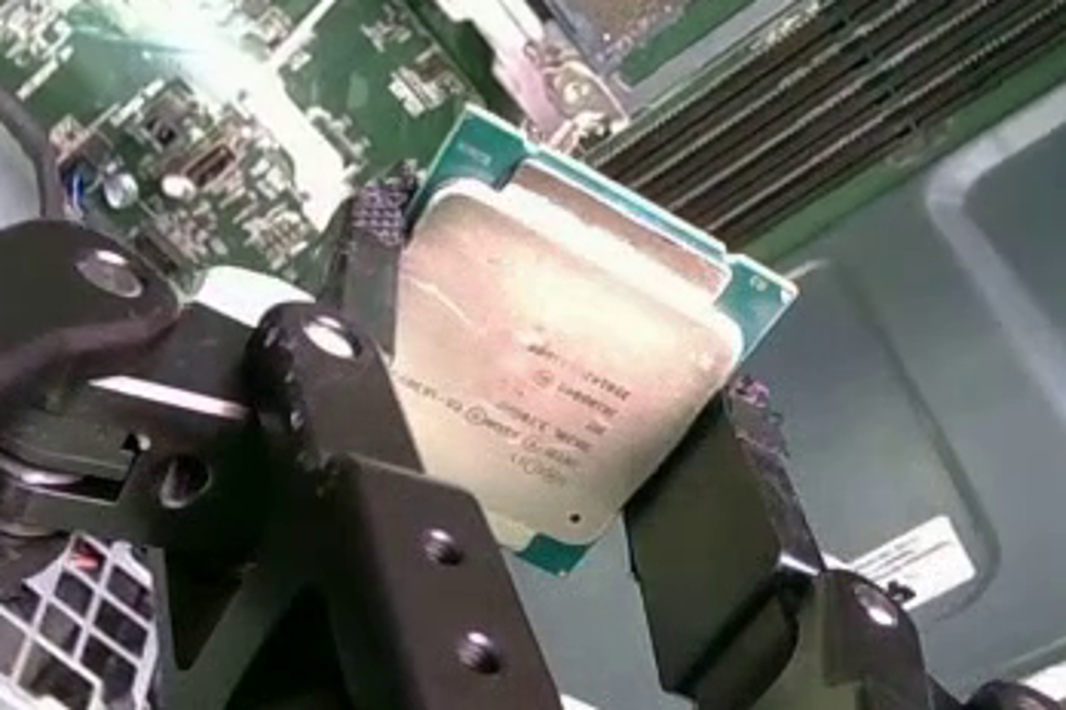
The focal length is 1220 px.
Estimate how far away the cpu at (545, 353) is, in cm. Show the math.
Real span ≈ 4.1 cm
Edge pixels: (400, 266), (681, 435)
Span in pixels = √((681 - 400)² + (435 - 266)²) = 328 px
Depth = focal length · real span / span in pixels = 1220 · 4.1 / 328 = 15.2 cm
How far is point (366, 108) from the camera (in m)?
0.276
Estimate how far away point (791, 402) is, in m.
0.260
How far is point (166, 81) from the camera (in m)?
0.273
